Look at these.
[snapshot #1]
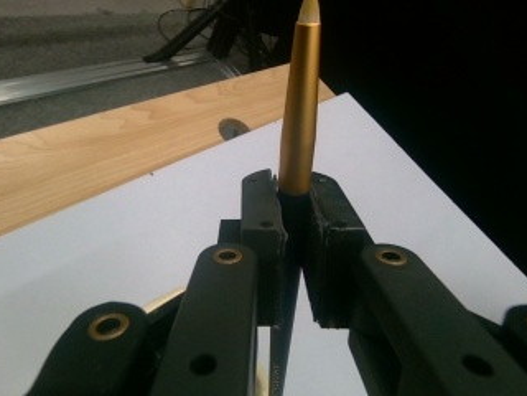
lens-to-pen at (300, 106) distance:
89 mm
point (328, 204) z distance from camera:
91 mm
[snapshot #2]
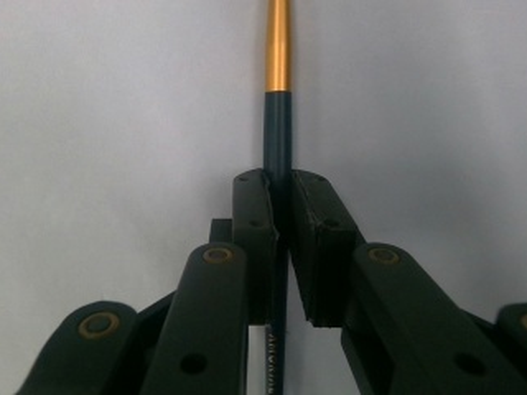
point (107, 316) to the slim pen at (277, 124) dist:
66 mm
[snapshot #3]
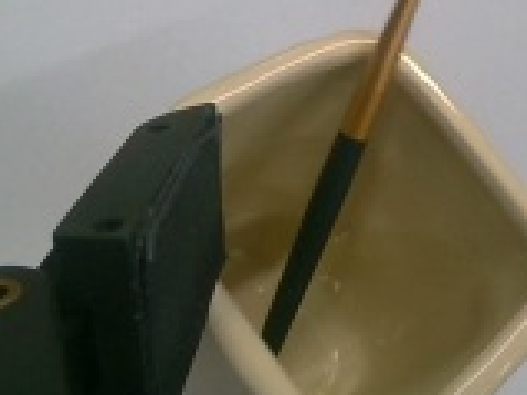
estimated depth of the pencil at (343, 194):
166 mm
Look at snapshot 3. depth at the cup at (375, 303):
222 mm
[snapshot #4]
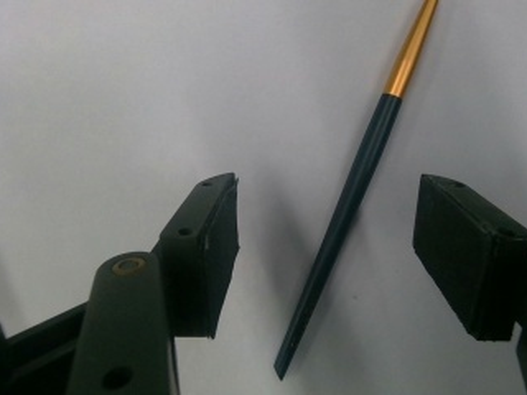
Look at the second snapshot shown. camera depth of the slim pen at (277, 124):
100 mm
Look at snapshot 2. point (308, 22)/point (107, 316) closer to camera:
point (107, 316)
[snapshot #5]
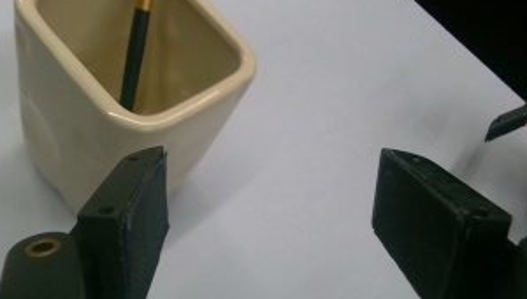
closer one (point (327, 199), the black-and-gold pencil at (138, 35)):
the black-and-gold pencil at (138, 35)
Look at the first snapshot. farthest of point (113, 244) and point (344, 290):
point (113, 244)
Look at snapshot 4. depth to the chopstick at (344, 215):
122 mm
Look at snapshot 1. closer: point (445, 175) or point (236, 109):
point (236, 109)
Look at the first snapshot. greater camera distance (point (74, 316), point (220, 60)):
point (220, 60)
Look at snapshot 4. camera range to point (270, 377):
136 mm
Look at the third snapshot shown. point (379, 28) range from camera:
323 mm
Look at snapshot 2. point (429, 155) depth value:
109 mm
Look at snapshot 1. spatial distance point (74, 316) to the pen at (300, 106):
250 mm
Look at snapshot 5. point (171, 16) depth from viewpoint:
193 mm
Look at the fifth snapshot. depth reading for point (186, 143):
168 mm
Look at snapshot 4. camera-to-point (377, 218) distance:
126 mm
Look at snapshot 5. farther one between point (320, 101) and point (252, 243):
point (320, 101)
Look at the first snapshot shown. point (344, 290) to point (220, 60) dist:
1691 mm
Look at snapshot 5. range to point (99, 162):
151 mm
